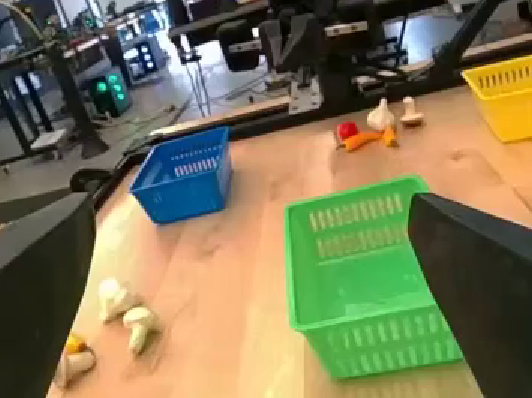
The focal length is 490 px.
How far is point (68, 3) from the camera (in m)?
4.655
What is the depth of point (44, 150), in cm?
434.7
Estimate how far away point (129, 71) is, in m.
4.918
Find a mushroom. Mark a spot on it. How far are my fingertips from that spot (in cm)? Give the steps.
Where the fingertips would meet: at (260, 219), depth ≈ 11.0 cm
Mushroom: at (140, 319), depth ≈ 39.0 cm
Forward = object depth - fingertip depth = 39.0 - 11.0 = 28.0 cm
Right of the fingertips ≈ -7.0 cm
Down from the fingertips ≈ 13.0 cm
Distance = √(forward² + right² + down²) = √(28.0² + (-7.0)² + 13.0²) = 31.7 cm
